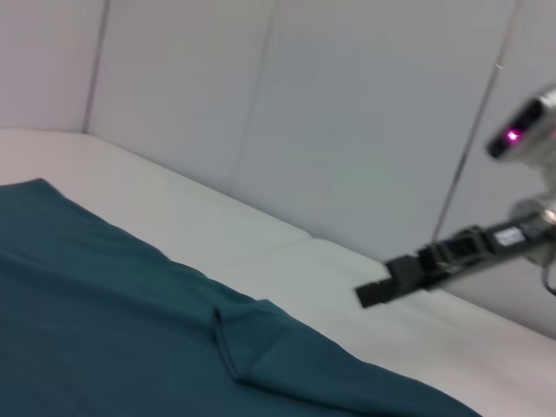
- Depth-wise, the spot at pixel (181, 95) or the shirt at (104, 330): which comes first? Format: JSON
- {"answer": "shirt at (104, 330)"}
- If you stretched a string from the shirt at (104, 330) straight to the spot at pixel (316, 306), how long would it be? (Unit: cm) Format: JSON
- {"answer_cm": 25.9}
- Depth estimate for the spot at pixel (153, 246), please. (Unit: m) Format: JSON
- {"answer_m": 0.622}
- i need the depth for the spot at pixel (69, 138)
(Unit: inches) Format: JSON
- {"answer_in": 42.0}
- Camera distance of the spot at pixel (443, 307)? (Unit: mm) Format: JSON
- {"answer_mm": 740}
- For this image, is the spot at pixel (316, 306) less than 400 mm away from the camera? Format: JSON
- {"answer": false}
